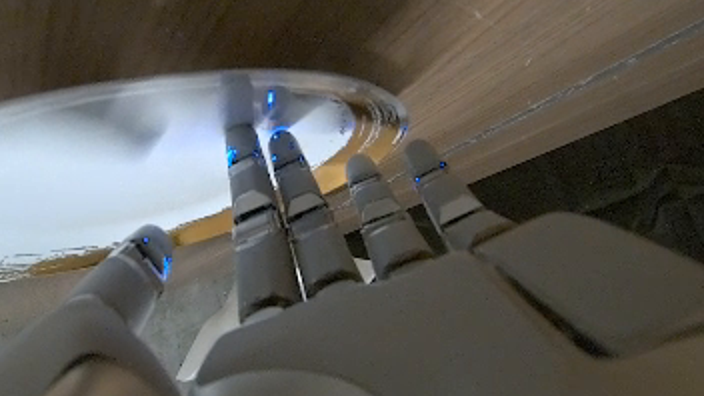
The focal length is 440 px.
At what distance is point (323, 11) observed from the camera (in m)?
0.125

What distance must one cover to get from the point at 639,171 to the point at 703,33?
28.6 centimetres

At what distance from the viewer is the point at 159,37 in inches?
4.26

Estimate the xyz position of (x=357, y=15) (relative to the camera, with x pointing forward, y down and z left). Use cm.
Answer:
(13.4, -5.1, -0.1)

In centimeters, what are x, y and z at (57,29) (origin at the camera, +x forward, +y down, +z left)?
(9.1, -3.6, 6.8)

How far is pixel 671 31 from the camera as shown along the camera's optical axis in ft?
0.862

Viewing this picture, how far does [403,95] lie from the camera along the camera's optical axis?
0.703ft

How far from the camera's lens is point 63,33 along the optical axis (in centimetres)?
9.3

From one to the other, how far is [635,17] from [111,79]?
224mm

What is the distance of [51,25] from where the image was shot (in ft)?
0.292

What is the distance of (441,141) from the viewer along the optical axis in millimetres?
332

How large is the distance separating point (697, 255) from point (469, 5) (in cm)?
48.2

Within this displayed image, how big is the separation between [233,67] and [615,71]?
259 mm

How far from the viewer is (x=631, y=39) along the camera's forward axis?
25.3cm

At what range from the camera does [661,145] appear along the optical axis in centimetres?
52.8

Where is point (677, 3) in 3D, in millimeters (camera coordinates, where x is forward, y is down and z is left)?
(223, -80, -140)
